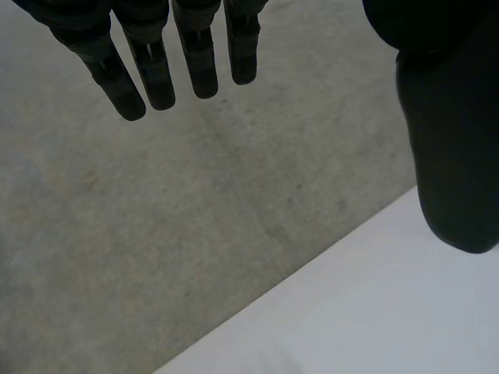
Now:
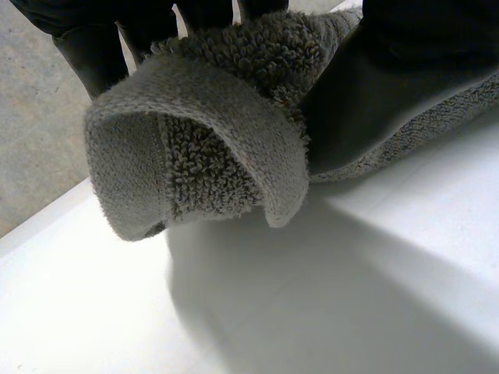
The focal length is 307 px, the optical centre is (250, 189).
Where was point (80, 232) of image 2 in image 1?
out of view
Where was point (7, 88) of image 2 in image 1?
[122, 286]
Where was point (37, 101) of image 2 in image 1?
[140, 296]
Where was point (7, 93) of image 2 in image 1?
[121, 290]
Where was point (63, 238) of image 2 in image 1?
out of view
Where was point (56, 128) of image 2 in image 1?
[151, 317]
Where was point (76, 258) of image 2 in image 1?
out of view
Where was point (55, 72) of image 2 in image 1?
[159, 271]
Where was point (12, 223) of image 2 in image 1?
out of view
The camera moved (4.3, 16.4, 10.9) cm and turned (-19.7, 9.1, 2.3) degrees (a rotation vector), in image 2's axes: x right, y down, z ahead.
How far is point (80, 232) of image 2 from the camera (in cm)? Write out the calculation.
In image 1: out of view, so can't triangulate
Depth by eye ≈ 32.6 cm
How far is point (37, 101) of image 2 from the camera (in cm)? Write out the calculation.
In image 1: (140, 296)
Lens distortion: small
Corrected for the turn = (140, 296) rotated by (19.7, -9.1, -2.3) degrees = (92, 195)
Shift in y = 195 − 101 = 94 px
Pixels from centre = 195 − 189 = 6 px
Depth = (focal length × move down − pixels from centre × move ahead) / shift = (307 × 16.4 − 6 × 10.9) / 94 = (5034.8 − 65.4) / 94 = 4969.4 / 94 = 52.9 cm
